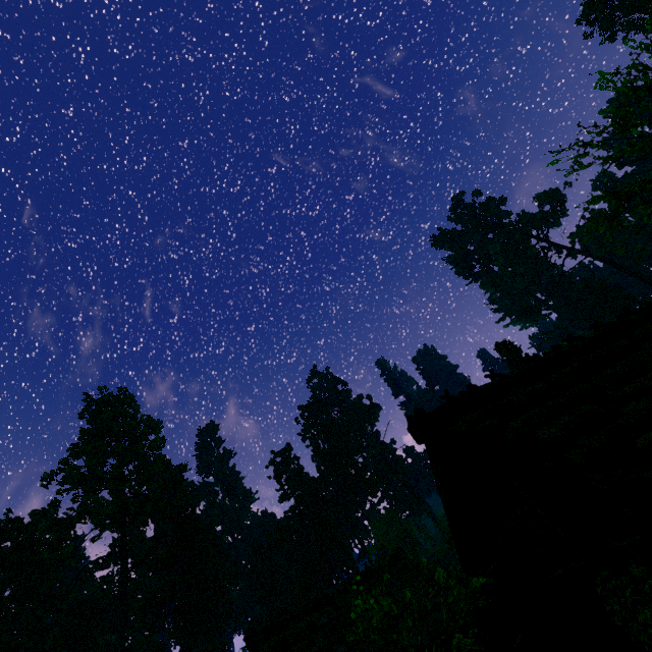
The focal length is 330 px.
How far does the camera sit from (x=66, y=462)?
167 feet

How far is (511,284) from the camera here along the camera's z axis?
7681 cm

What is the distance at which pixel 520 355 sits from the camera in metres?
46.6

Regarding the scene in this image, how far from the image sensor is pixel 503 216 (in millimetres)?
79688

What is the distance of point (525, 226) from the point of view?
70188 millimetres

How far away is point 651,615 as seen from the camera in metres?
4.96

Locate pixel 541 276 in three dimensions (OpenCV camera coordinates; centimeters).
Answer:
(5147, -1180, 7788)

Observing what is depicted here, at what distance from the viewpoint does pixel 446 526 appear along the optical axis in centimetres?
4934

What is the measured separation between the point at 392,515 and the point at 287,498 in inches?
828

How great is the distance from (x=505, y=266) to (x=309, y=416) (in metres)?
53.2

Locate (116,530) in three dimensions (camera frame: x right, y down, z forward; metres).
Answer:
(-32.21, 31.43, 50.16)

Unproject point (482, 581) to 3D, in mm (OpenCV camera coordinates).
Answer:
(3354, 5474, 6992)

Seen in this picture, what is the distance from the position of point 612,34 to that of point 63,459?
114m

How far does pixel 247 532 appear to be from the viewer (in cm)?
7725

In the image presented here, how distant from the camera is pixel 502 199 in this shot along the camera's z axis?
79938 mm

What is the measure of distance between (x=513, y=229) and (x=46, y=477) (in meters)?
94.7
